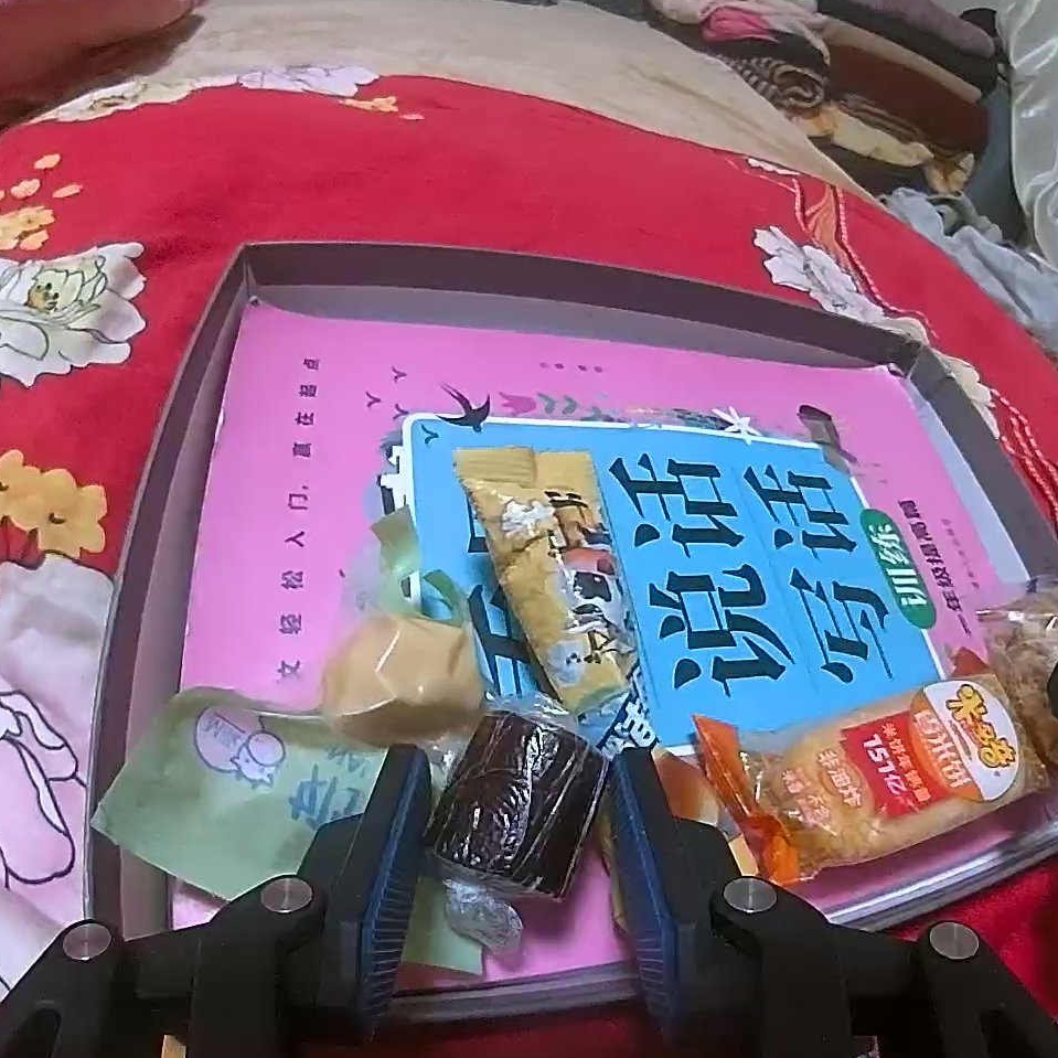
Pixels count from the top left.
To get rid of the green packet near [210, 784] with a single half-width crop, which side should I cut away, left or right?
left

If this photo were mirrored by mistake, on which side of the orange packet near [872, 773] would the green packet near [210, 784] appear, right or left?
right

If you had to point to where the orange packet near [872, 773] is, would you point left or right of centre?
right

Would the NumPy slice img[:, :img.shape[1] // 2] include the part of the grey metal tray near [155, 520]?
yes

